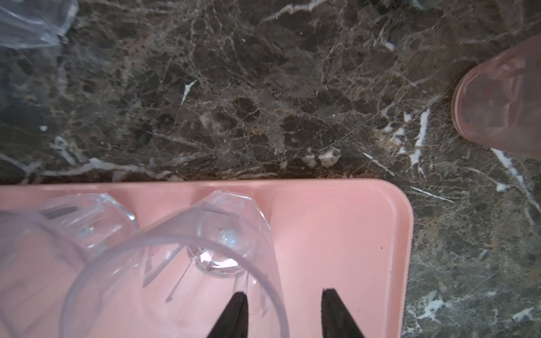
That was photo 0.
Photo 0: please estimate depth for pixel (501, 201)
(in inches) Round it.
7 inches.
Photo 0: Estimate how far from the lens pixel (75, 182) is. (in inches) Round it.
7 inches.
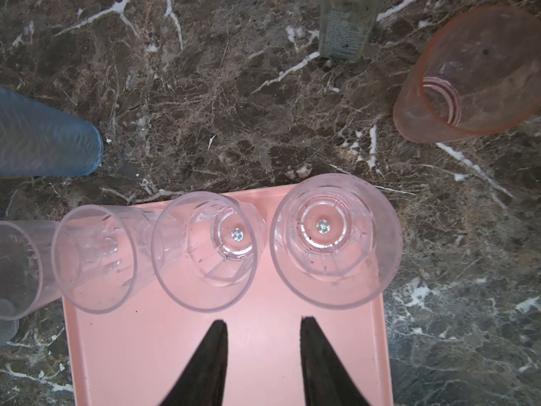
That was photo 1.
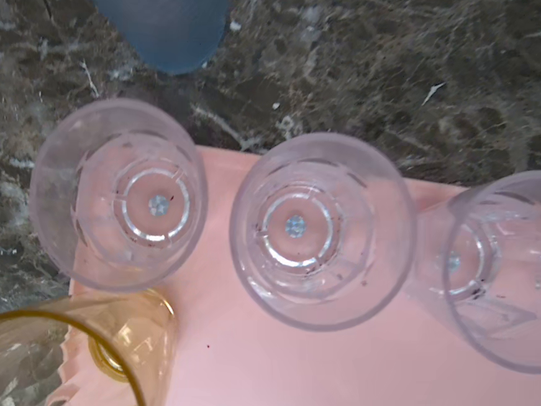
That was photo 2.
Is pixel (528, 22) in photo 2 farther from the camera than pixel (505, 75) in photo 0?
Yes.
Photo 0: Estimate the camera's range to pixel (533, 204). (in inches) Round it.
7 inches.
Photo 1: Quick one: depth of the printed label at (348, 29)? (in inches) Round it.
7 inches.
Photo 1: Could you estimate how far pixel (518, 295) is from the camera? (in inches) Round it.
9 inches.
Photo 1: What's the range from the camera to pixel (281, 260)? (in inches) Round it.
6 inches.
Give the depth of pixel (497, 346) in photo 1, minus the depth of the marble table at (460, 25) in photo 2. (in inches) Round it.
-3 inches.
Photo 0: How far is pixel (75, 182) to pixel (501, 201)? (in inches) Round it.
13 inches.
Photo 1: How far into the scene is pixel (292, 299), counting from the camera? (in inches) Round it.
10 inches.
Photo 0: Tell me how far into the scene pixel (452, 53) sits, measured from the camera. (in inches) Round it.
6 inches.
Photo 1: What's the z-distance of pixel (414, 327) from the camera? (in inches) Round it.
9 inches.
